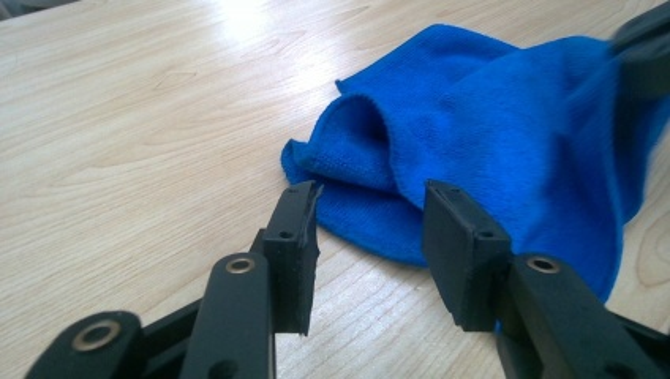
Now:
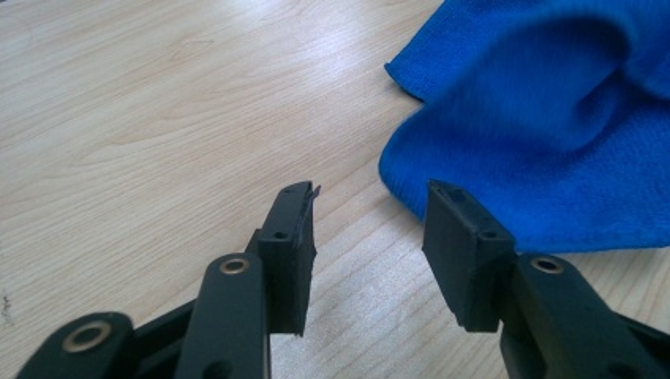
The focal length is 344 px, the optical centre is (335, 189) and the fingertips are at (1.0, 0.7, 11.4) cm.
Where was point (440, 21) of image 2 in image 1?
[398, 57]
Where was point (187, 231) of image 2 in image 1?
[162, 250]
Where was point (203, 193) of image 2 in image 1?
[178, 215]
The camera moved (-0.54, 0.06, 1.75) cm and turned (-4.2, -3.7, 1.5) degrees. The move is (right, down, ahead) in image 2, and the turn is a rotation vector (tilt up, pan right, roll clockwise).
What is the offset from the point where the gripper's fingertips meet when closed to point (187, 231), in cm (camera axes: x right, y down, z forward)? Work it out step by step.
In image 1: (162, 250)
Lens distortion: small
Without the rotation = (162, 250) rotated by (4.2, 3.7, -1.5) degrees = (192, 227)
Disparity in x = 192 − 187 = 5 px, too small to triangulate
Estimated depth ≈ 15.6 cm
Right of the camera = (x − centre x) × depth / focal length = (187 − 335) × 15.6 / 344 = -6.7 cm
Down from the camera = (y − centre y) × depth / focal length = (231 − 189) × 15.6 / 344 = 1.9 cm
From the fingertips = (right, down, depth) − fingertips = (-6.7, 1.9, 15.6) − (1.0, 0.7, 11.4) = (-7.7, 1.2, 4.2) cm
Between the fingers? no
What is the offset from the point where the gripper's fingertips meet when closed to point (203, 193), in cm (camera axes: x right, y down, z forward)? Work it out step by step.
In image 1: (178, 215)
Lens distortion: small
Without the rotation = (178, 215) rotated by (4.2, 3.7, -1.5) degrees = (205, 193)
Disparity in x = 205 − 203 = 2 px, too small to triangulate
Estimated depth ≈ 16.7 cm
Right of the camera = (x − centre x) × depth / focal length = (203 − 335) × 16.7 / 344 = -6.4 cm
Down from the camera = (y − centre y) × depth / focal length = (193 − 189) × 16.7 / 344 = 0.2 cm
From the fingertips = (right, down, depth) − fingertips = (-6.4, 0.2, 16.7) − (1.0, 0.7, 11.4) = (-7.4, -0.5, 5.3) cm
Between the fingers? no
